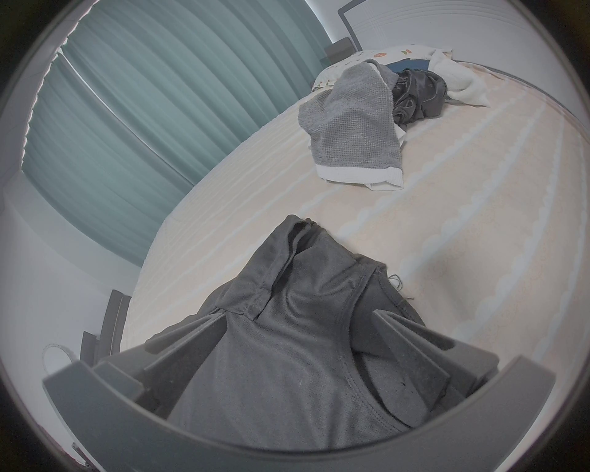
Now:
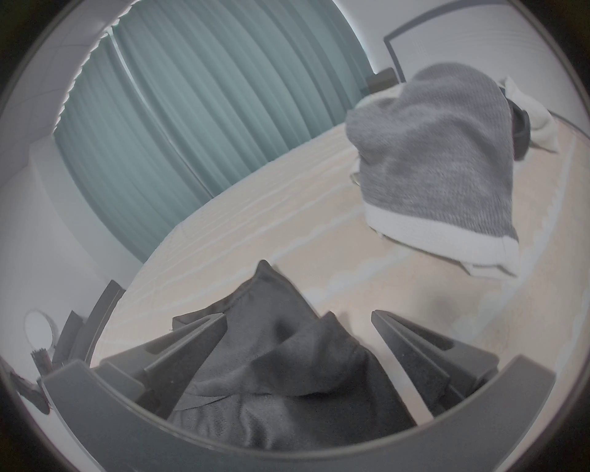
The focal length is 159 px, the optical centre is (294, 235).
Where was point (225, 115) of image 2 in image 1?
[192, 104]
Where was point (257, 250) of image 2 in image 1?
[254, 207]
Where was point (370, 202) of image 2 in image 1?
[317, 163]
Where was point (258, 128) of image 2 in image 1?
[227, 112]
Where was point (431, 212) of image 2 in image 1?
[345, 162]
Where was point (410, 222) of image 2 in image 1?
[336, 169]
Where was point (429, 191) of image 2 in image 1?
[343, 151]
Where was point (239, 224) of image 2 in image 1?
[233, 197]
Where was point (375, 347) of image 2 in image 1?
[323, 228]
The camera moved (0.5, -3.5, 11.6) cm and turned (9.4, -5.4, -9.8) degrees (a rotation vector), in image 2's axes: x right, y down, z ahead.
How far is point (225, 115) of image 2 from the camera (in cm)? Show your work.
Same point in image 1: (192, 104)
Lens distortion: too large to triangulate
Depth ≈ 96.8 cm
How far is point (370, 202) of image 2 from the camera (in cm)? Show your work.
Same point in image 1: (317, 163)
Lens distortion: small
Without the rotation = (317, 163) rotated by (-9.4, 5.4, 9.8) degrees = (340, 197)
Shift in x = 340 − 370 = -30 px
Pixels from centre = 340 − 294 = 46 px
Depth = (focal length × move right − pixels from centre × move ahead) ÷ shift = (159 × 0.5 − 46 × 11.6) ÷ (-30) = (79.5 − 533.6) ÷ (-30) = -454.1 ÷ (-30) = 15.1 cm
